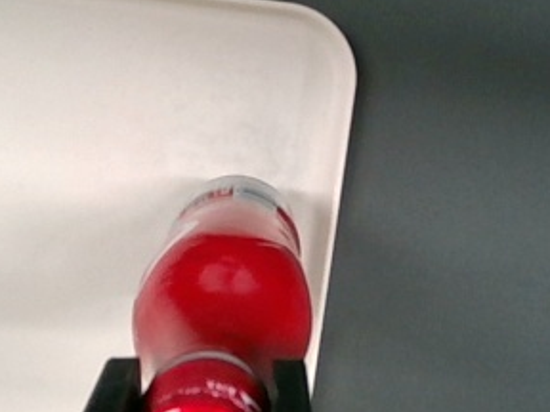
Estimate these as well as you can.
What margin of depth does pixel (338, 214) have over the point located at (220, 296)?
Answer: 0.178 m.
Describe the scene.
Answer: A red bottle with a red cap is between the black fingers of a gripper at the bottom of the view. Behind it is a whitish tray with a rounded corner, resting on a dark gray surface.
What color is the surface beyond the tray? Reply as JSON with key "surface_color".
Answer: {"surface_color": "dark gray"}
What's the range from the camera to pixel (48, 409)?
Answer: 0.364 m.
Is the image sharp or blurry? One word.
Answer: Blurry
Is the separation between pixel (2, 166) and the camera under 0.1 m? (Y/N)
Answer: N.
